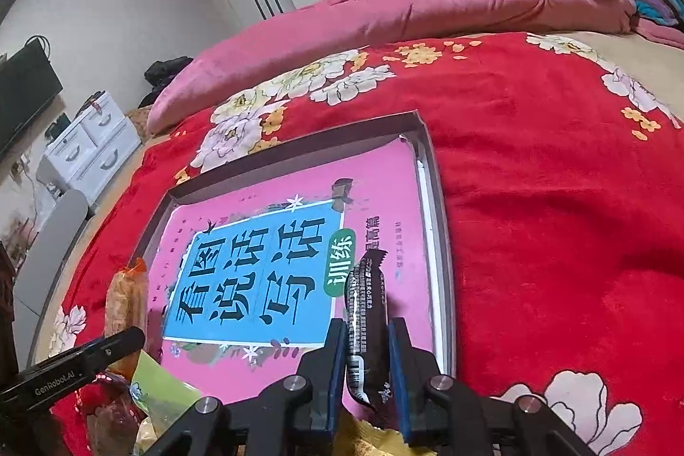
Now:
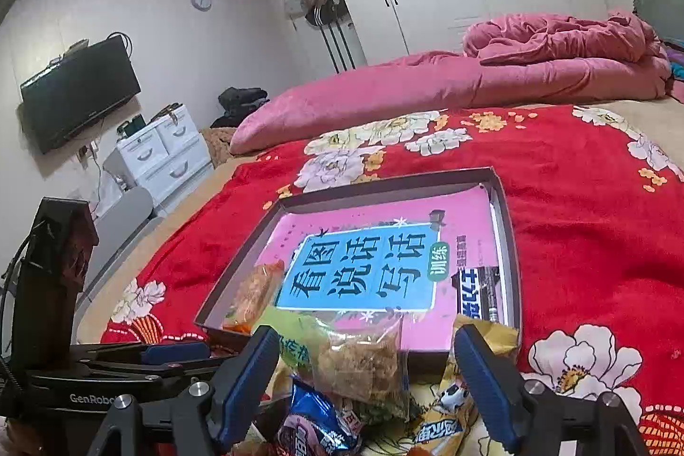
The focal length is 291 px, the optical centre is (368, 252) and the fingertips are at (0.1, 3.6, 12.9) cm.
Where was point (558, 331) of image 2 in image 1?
[521, 386]
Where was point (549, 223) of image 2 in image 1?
[507, 191]
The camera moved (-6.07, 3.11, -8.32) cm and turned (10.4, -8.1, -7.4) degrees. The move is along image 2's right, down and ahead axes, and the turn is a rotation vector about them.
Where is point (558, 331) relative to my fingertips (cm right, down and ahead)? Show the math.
In image 1: (521, 386)
Lens distortion: large, but it mostly cancels out here
Corrected for the turn = (521, 386) rotated by (-10.4, 8.1, 7.4) degrees = (575, 501)
Shift in y = 501 - 331 = 170 px
Pixels from centre = 501 - 252 = 249 px
Depth = (focal length * move down - pixels from centre * move ahead) / shift = (291 * 3.11 - 249 * (-8.32)) / 170 = (905.01 - (-2071.68)) / 170 = 2976.69 / 170 = 17.5 cm
Right of the camera ~ 13.9 cm
Down from the camera ~ 5.8 cm
From the fingertips = (right, down, depth) - fingertips = (13.9, 5.8, 17.5) - (0.1, 3.6, 12.9) = (13.8, 2.2, 4.6) cm
Between the fingers? no
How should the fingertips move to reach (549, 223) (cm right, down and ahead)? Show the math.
In image 1: (507, 191)
Lens distortion: large, but it mostly cancels out here
Corrected for the turn = (507, 191) rotated by (-10.4, 8.1, 7.4) degrees = (563, 264)
Shift in y = 264 - 223 = 41 px
Pixels from centre = 264 - 252 = 12 px
Depth = (focal length * move down - pixels from centre * move ahead) / shift = (291 * 3.11 - 12 * (-8.32)) / 41 = (905.01 - (-99.84)) / 41 = 1004.85 / 41 = 24.5 cm
Right of the camera ~ 17.8 cm
Down from the camera ~ -2.8 cm
From the fingertips = (right, down, depth) - fingertips = (17.8, -2.8, 24.5) - (0.1, 3.6, 12.9) = (17.7, -6.4, 11.6) cm
Between the fingers? no
